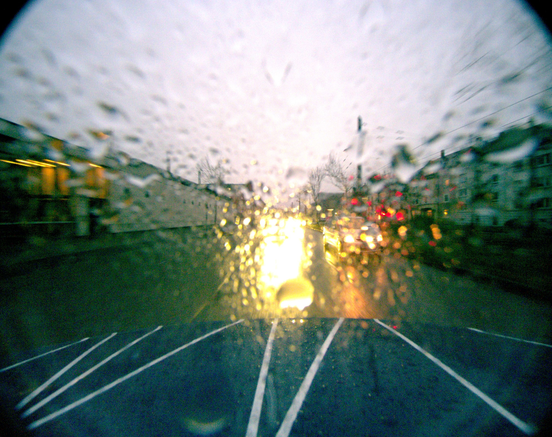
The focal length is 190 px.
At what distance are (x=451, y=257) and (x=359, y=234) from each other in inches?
124

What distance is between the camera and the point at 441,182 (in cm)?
4528

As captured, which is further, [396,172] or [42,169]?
[396,172]

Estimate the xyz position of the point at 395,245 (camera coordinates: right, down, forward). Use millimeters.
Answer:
(6229, 1280, 10164)

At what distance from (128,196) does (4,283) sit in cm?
1313

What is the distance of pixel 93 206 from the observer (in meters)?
13.4

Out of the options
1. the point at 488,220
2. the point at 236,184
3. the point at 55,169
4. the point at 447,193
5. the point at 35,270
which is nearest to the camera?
the point at 35,270

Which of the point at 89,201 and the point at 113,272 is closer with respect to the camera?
the point at 113,272

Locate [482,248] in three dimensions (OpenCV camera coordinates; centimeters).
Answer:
(972, 129, 917)

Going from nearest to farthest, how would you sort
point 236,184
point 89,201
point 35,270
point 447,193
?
1. point 35,270
2. point 89,201
3. point 447,193
4. point 236,184

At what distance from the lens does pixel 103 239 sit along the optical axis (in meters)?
12.4

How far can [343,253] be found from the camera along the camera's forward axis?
8.31m

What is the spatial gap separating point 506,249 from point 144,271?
1455 cm

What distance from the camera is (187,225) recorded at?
85.1 ft

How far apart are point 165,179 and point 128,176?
5221 mm

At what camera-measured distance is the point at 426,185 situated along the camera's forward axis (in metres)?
48.8

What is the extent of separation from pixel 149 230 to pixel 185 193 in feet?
26.8

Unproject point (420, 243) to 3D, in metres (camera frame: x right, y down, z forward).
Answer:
(8.05, 1.28, 10.87)

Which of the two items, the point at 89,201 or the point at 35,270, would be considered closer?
the point at 35,270

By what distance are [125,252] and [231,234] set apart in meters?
10.7

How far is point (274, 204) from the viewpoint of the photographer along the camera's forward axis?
15131 mm

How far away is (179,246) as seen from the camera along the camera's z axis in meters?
10.8

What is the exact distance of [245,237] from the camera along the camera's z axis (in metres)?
16.8
